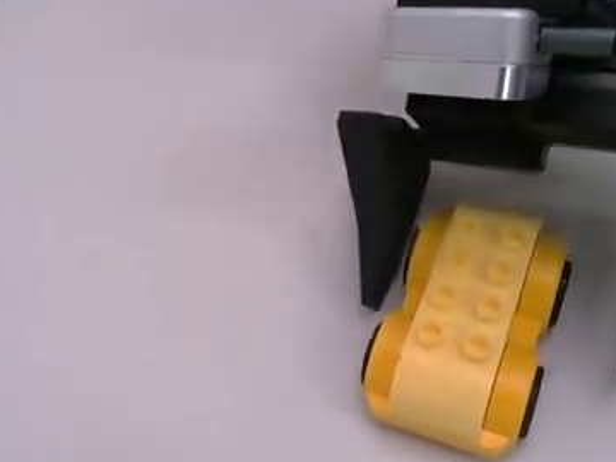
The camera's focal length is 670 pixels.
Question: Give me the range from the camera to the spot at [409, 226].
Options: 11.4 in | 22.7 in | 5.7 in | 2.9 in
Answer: 11.4 in

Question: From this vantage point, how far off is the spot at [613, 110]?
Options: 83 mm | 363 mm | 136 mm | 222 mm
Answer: 222 mm

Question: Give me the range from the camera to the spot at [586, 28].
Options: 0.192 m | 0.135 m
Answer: 0.192 m

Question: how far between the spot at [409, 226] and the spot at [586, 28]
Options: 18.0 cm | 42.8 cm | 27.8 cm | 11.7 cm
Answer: 11.7 cm

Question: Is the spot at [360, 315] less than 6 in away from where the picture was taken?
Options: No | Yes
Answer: No

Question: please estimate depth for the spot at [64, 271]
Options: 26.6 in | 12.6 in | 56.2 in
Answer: 12.6 in

